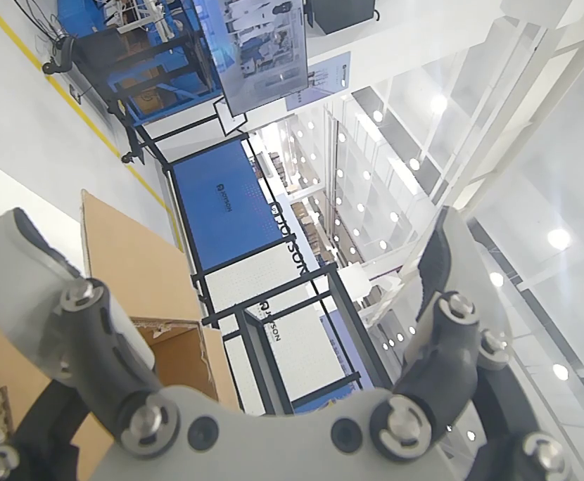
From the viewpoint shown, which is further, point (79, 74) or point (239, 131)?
point (239, 131)

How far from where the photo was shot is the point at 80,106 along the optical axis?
2.26 m

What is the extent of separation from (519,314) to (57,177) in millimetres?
9644

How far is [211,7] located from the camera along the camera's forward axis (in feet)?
7.05

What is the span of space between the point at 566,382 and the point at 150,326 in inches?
413.32

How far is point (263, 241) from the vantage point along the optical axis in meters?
3.62

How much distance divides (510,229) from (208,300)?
7.76 metres

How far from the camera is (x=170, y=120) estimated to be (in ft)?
11.49

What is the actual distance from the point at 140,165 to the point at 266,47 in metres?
1.67

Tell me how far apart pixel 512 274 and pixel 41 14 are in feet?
32.81

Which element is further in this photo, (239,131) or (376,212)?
(376,212)

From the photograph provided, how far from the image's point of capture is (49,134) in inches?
69.69

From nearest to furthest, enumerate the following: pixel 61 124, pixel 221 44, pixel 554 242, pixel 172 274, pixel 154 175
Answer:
1. pixel 172 274
2. pixel 61 124
3. pixel 221 44
4. pixel 154 175
5. pixel 554 242

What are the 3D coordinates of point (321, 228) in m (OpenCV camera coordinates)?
(0.641, -0.261, 7.516)

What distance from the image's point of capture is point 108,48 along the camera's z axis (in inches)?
86.06

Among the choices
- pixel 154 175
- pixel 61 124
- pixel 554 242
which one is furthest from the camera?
pixel 554 242

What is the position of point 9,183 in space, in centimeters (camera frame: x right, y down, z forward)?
(-39.9, -7.7, 43.9)

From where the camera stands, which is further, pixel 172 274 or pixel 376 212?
pixel 376 212

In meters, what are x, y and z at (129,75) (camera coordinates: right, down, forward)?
(-1.417, -1.428, 2.699)

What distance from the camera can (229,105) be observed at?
2912 mm

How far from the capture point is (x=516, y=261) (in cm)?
830.8

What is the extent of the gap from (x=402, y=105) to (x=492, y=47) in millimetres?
1893

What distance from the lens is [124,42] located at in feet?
7.26
